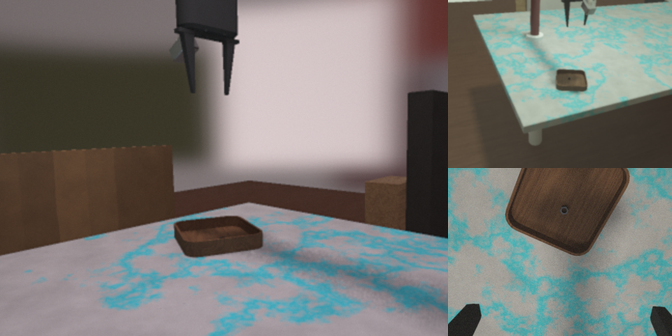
how far away is the point at (483, 268) from the camera in this shot
In inches, please. Roughly is fine. Answer: 13 inches
The nut @ (562, 211) is how far from the camera? In inches, please. Roughly is fine. Answer: 11 inches
How much distance separates the camera from the tray @ (571, 190)? In inches, please. Roughly is fine. Answer: 11 inches
Camera distance of the point at (560, 181)? In inches, please. Roughly is fine. Answer: 11 inches
What's farther from the viewpoint: the point at (486, 179) or the point at (566, 266)? Answer: the point at (566, 266)
Estimate the true distance between the nut @ (562, 211) and the tray @ (571, 190). In inches, please. Roughly is fine. Answer: 1 inch
From this vantage point, how far off is the point at (648, 194)? In inches, please. Roughly is fine. Answer: 11 inches
Find the distance between the point at (472, 168) and the camera. In inches, please. Roughly is fine. Answer: 11 inches
